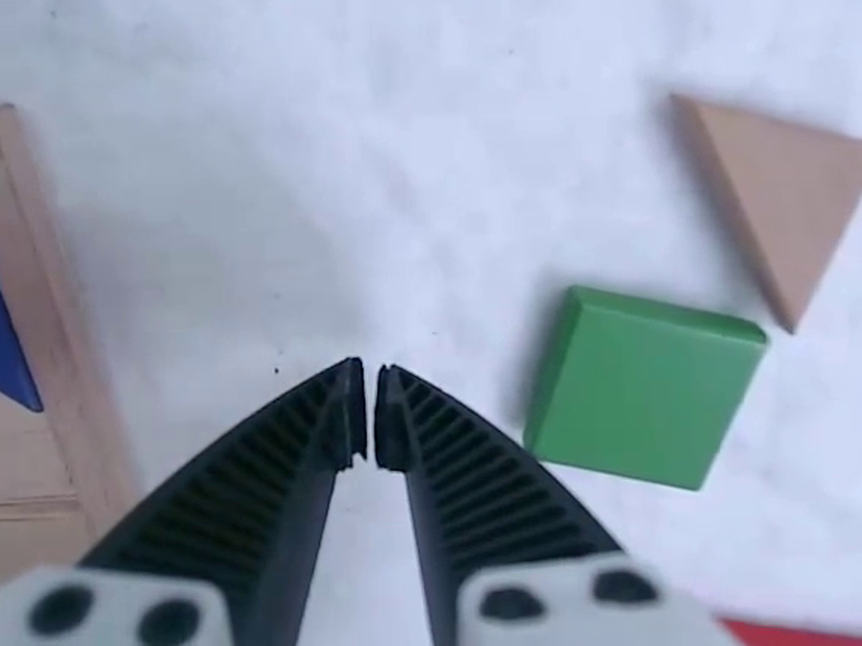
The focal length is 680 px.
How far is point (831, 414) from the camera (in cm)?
13.7
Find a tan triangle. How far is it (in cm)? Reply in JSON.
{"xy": [782, 193], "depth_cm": 11.4}
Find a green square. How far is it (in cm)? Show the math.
Pixel: (642, 385)
Opposite edges: (626, 478), (662, 302)
Size in pixels = sqrt((662 - 626)**2 + (478 - 302)**2) = 180 px
Real size ~ 3.6 cm
Depth = focal length * real size / size in pixels = 680 * 3.6 / 180 = 13.6 cm
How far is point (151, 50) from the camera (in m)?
0.115
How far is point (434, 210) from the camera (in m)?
0.123
